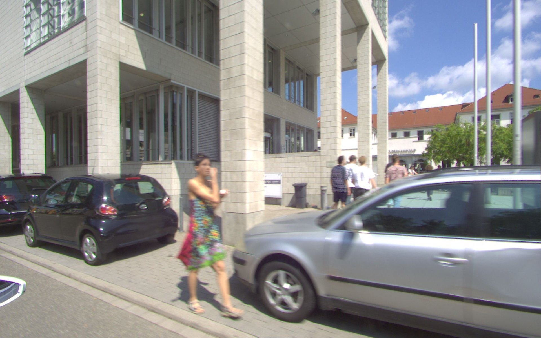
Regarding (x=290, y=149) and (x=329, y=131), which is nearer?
(x=329, y=131)

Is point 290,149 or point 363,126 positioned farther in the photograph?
point 290,149

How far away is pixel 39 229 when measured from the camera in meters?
5.49

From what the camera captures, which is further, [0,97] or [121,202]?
[0,97]

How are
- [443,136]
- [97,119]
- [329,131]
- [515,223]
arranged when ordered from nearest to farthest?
[515,223], [97,119], [329,131], [443,136]

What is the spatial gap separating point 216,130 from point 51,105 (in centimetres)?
872

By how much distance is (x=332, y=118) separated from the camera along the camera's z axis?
10148mm

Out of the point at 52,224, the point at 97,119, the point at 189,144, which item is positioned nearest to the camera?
the point at 52,224

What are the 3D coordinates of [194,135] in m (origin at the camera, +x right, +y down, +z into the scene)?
(-3.19, -1.57, 11.58)

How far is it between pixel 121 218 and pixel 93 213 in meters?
0.41

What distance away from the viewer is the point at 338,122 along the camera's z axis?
10170 millimetres

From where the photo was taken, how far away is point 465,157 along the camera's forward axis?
22.7 m

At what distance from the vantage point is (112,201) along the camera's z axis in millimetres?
4641

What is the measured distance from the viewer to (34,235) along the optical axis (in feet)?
18.6

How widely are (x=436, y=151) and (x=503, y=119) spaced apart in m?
33.9

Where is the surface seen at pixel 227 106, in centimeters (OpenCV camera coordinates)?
(-88, -132, 560)

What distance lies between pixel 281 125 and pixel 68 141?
13.3 meters

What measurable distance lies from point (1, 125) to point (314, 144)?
60.9 feet

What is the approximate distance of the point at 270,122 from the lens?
20270mm

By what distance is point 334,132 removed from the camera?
10117mm

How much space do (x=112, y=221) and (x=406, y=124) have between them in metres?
70.5

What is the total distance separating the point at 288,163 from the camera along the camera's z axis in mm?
11130

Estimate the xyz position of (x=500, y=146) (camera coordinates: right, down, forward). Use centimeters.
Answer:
(1543, -180, 1862)
